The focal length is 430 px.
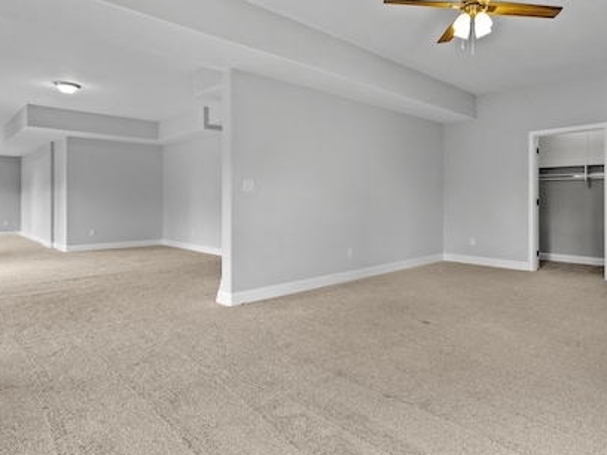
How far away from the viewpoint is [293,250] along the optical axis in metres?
4.97

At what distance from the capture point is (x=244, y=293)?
4502 millimetres

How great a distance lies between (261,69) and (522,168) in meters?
4.06

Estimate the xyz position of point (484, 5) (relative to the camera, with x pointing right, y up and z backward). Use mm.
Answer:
(1266, 1554, -2796)

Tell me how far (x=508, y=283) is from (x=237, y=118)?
3.75 metres

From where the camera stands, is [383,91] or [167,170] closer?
[383,91]

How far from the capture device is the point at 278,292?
4.79 meters

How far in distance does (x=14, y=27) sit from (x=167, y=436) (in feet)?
13.5

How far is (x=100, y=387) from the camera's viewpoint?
2615mm

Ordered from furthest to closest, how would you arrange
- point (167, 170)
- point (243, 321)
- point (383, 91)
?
point (167, 170) → point (383, 91) → point (243, 321)

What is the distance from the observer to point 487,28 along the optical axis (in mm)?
2930

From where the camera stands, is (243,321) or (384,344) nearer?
(384,344)

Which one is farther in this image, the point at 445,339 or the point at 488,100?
the point at 488,100

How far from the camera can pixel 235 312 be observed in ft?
13.6

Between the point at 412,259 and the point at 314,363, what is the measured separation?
13.1ft

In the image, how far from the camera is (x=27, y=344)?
3416mm

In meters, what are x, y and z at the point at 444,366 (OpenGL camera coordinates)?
(0.90, -0.88, -2.69)

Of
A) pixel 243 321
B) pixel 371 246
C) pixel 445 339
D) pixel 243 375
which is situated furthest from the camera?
pixel 371 246

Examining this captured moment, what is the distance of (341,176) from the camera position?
5.44m

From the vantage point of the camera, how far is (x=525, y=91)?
583 centimetres

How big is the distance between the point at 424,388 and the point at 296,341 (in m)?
1.16

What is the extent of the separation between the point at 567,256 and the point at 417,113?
344 centimetres

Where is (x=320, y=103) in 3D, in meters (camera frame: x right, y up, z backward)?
(0.23, 1.51, -5.12)
